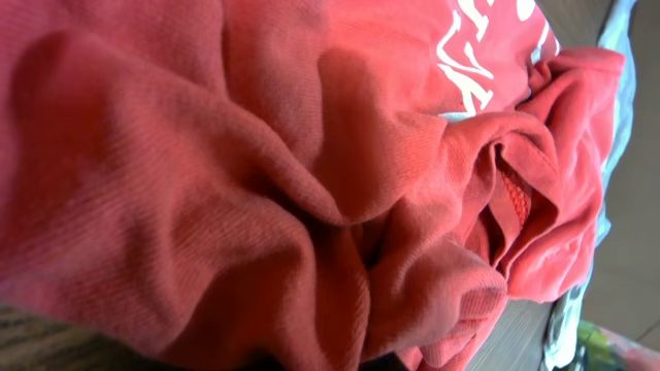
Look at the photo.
Question: Depth ordering question: pixel column 628, row 116 in front of pixel column 303, row 247 relative to the camera? Format: JSON
Answer: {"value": false}

Question: What is the depth value of pixel column 252, row 154? Measure in mm. Roughly is fine. Format: JSON
Answer: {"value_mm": 61}

Question: distance from camera to pixel column 591, row 300? Measure in mm. Roughly is fine. Format: JSON
Answer: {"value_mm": 739}

Question: Say the depth of pixel column 439, row 17. Measure in mm. Roughly is fine. Format: JSON
Answer: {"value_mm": 116}

Question: Checking: how far is pixel column 381, row 287 from my camera right now? Measure in mm. Roughly is fine. Format: JSON
Answer: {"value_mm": 74}

Question: What's the range from the camera to pixel column 530, row 96? Measure in mm. Roughly is fine. Format: JSON
Answer: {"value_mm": 184}

